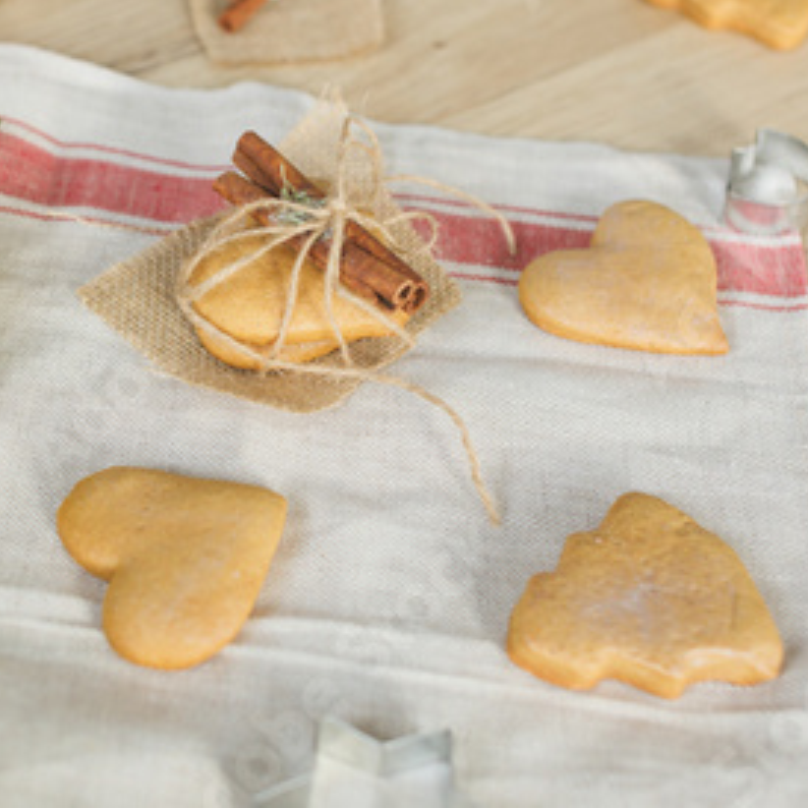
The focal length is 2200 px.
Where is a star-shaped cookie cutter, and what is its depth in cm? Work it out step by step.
Pixel: (370, 768)
Edge pixels: (255, 797), (449, 762)
Size in pixels = √((449 − 255)² + (797 − 762)²) = 197 px
Actual size ≈ 5.1 cm
Distance = focal length × actual size / size in pixels = 2200 × 5.1 / 197 = 57.0 cm
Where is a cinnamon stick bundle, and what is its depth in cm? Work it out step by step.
Pixel: (358, 240)
Edge pixels: (234, 154), (420, 308)
Size in pixels = √((420 − 234)² + (308 − 154)²) = 241 px
Actual size ≈ 7.2 cm
Distance = focal length × actual size / size in pixels = 2200 × 7.2 / 241 = 65.7 cm
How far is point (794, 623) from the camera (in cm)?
60.9
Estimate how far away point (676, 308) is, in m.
0.681
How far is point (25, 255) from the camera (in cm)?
71.0
